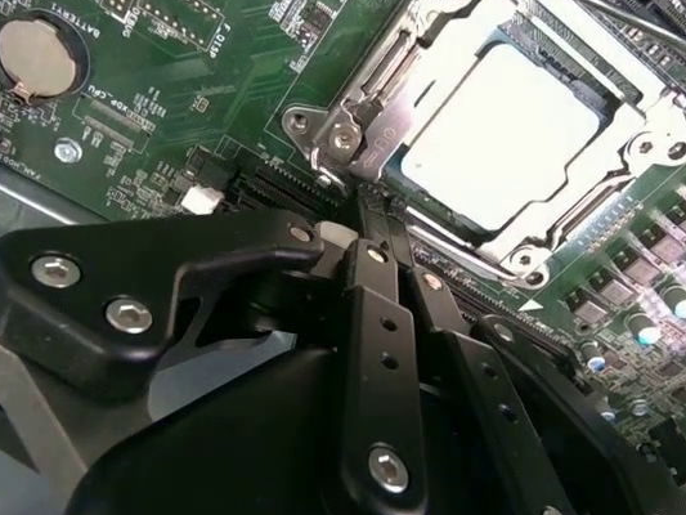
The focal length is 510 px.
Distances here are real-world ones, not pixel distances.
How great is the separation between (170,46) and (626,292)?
157 mm

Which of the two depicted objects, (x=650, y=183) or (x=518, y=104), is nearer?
(x=518, y=104)

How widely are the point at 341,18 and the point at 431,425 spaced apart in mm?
100

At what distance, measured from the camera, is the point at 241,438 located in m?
0.066

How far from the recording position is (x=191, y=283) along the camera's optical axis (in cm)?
8.7

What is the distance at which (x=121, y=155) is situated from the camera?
0.492 ft

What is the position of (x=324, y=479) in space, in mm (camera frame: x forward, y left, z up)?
(64, 2, -28)

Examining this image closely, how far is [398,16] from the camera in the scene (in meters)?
0.124

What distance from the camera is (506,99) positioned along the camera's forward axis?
13.1cm

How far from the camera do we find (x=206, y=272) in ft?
0.290

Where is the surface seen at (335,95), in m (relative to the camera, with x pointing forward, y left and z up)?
(0.140, 0.002, 0.045)

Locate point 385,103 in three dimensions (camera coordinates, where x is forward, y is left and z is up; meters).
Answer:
(0.134, -0.011, 0.041)

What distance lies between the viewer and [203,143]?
148 mm

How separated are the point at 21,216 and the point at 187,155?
52 mm

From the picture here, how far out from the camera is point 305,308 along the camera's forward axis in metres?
0.110

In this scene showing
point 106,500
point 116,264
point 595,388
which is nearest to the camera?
point 106,500

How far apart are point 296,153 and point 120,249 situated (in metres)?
0.078

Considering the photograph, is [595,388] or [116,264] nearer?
[116,264]

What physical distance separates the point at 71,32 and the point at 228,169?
0.054 metres

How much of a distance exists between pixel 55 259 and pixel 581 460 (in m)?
0.094

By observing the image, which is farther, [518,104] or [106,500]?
[518,104]

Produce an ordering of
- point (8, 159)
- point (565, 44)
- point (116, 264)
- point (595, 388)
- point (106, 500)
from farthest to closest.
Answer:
point (595, 388) → point (8, 159) → point (565, 44) → point (116, 264) → point (106, 500)

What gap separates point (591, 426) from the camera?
0.312ft
